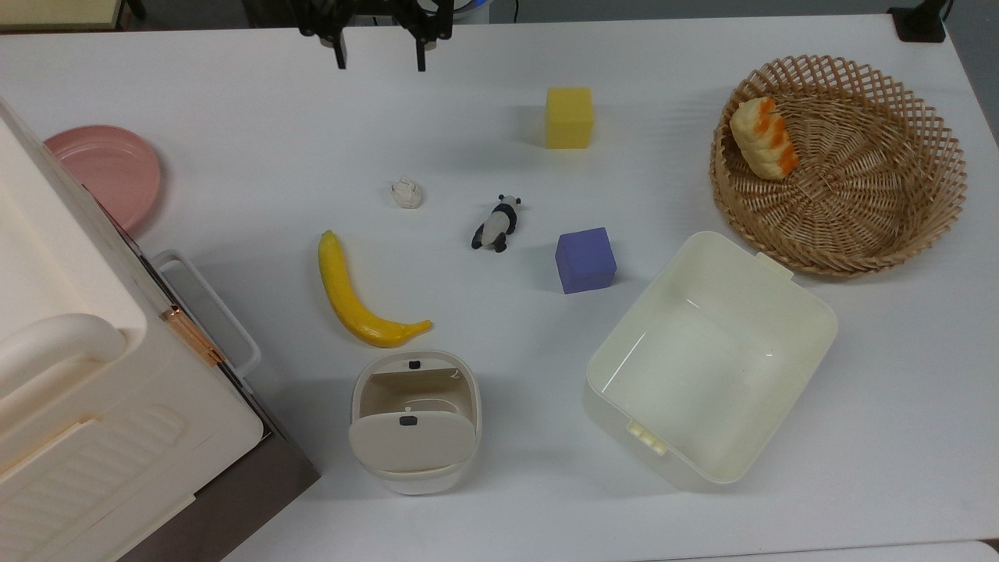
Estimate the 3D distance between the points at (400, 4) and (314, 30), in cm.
8.9
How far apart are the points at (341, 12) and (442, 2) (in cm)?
8.7
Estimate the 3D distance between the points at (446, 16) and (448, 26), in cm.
1.2
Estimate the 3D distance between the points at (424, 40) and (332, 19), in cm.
8.2
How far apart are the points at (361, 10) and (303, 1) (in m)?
0.049
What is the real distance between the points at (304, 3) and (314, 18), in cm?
2.9
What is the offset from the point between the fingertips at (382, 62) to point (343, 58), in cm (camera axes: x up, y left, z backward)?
-0.1, 3.5, 1.3
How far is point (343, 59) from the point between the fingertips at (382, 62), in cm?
3.7
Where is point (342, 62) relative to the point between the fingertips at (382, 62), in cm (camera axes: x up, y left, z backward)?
-0.5, 3.5, 1.5
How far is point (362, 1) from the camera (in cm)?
59.1
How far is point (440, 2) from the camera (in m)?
0.592
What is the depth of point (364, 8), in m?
0.598
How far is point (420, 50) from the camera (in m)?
0.644
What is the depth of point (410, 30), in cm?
62.0
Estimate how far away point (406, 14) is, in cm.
59.7
